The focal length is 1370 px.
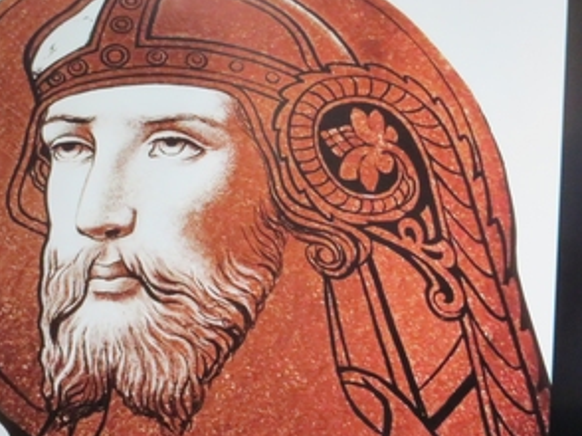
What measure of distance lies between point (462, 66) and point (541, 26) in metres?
0.06

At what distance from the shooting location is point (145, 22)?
1.16 metres

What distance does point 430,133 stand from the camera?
3.47 feet

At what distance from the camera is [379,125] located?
1.07m

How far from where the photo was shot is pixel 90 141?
45.5 inches

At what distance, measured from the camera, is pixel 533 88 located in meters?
1.04

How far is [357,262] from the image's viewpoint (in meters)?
1.07

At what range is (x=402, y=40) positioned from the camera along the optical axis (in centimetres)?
107

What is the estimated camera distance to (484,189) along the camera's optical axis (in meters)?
1.04

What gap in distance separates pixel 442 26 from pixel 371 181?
13cm

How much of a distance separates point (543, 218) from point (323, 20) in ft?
0.78

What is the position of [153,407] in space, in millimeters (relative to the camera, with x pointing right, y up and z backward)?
(-113, -156, -1120)

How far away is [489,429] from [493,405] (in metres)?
0.02

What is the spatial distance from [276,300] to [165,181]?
0.14m

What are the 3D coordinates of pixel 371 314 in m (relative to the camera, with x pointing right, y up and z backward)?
(0.06, -0.07, -1.06)

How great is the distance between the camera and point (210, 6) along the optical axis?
1142 mm

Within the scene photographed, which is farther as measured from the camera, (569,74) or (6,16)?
(6,16)

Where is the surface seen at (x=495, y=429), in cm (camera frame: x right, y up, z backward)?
(15, -16, -102)

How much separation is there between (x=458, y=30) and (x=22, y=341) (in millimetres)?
451
